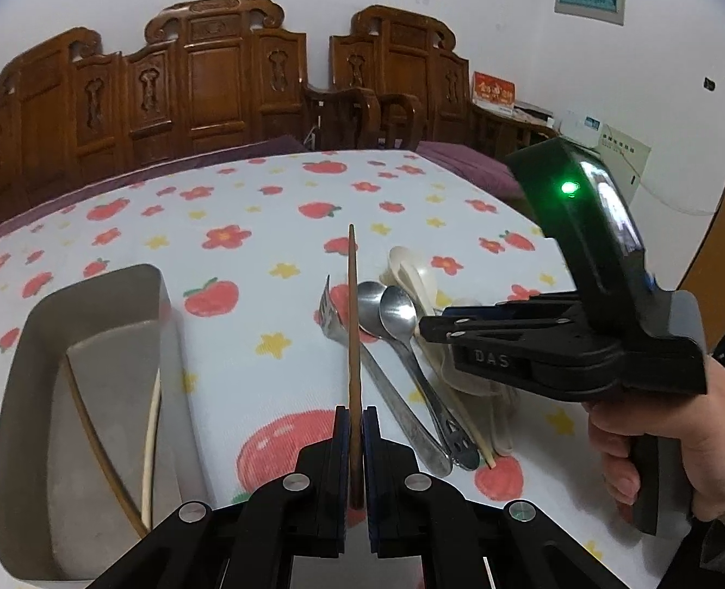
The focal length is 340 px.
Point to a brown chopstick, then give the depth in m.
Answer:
(353, 312), 0.187 m

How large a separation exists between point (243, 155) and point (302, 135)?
299mm

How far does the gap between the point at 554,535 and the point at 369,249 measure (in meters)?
0.323

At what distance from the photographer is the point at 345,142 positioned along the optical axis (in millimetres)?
874

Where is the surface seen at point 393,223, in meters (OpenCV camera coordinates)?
(0.038, -0.089, 0.410)

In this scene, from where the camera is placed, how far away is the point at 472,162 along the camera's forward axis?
110.0 cm

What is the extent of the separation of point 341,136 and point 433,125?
28.51 inches

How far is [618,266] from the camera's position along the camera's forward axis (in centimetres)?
9.5

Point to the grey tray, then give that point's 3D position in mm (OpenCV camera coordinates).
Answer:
[90, 397], at (-195, 67, 171)

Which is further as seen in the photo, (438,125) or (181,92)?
(438,125)

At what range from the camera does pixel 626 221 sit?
4.44 inches

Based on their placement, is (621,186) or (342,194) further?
(621,186)

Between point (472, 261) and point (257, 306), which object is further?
point (472, 261)

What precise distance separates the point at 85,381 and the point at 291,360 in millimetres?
165

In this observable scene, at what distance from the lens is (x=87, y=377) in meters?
0.183

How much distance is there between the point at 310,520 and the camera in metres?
0.063

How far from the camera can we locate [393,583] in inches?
4.63

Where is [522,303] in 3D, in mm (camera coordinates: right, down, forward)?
(103, 4, 199)

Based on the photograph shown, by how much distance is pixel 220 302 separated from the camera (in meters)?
0.266
